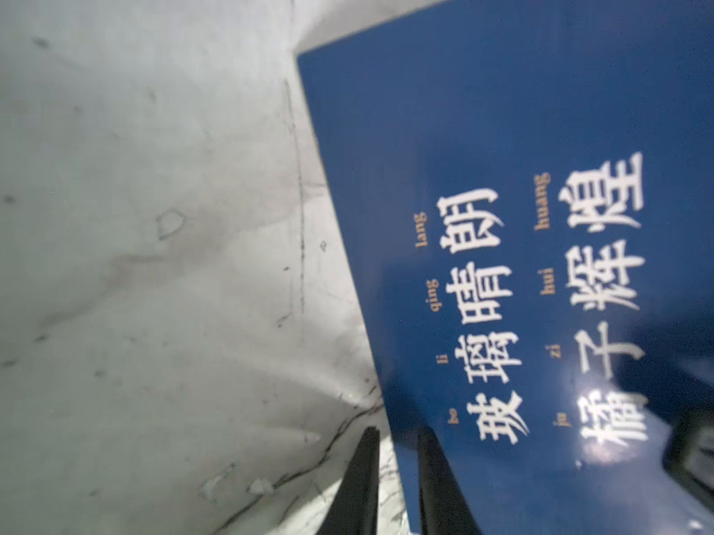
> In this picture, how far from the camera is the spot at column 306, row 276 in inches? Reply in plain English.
The scene depth at the spot at column 306, row 276 is 3 inches.
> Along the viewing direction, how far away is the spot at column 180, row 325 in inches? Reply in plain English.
The spot at column 180, row 325 sits 3 inches from the camera.
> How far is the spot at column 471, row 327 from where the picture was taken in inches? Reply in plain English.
Measured from the camera, the spot at column 471, row 327 is 3 inches away.
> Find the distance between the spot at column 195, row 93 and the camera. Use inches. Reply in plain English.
From the lens, the spot at column 195, row 93 is about 3 inches away.
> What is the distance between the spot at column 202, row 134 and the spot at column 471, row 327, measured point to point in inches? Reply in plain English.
The vector from the spot at column 202, row 134 to the spot at column 471, row 327 has a length of 3 inches.
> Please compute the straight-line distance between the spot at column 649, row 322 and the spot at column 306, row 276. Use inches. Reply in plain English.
The Euclidean distance from the spot at column 649, row 322 to the spot at column 306, row 276 measures 3 inches.
